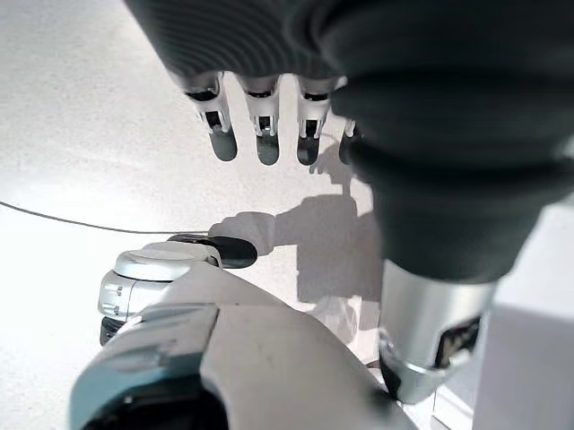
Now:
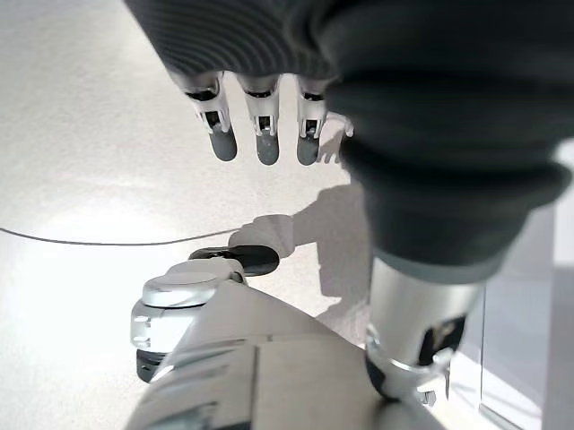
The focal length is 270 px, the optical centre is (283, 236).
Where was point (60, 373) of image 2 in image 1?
[17, 343]
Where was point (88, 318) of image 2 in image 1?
[53, 291]
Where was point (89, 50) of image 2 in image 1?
[91, 22]
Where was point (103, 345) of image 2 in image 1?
[66, 320]
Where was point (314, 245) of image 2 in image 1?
[294, 246]
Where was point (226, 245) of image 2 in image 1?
[206, 234]
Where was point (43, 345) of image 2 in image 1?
[2, 313]
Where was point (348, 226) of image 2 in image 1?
[329, 231]
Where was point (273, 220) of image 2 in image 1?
[256, 217]
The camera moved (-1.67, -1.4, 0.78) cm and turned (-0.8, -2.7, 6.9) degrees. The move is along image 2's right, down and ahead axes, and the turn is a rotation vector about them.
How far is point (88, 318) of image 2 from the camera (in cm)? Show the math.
Same point in image 1: (53, 291)
Lens distortion: small
Without the rotation = (53, 291) rotated by (0.8, 2.7, -6.9) degrees = (82, 311)
Shift in y = 311 - 318 = -7 px, too small to triangulate
Depth by eye ~ 56.1 cm
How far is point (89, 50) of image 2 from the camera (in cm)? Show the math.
Same point in image 1: (91, 22)
Lens distortion: small
Without the rotation = (91, 22) rotated by (0.8, 2.7, -6.9) degrees = (84, 47)
Shift in x = 84 - 89 = -5 px, too small to triangulate
Depth by eye ~ 57.5 cm
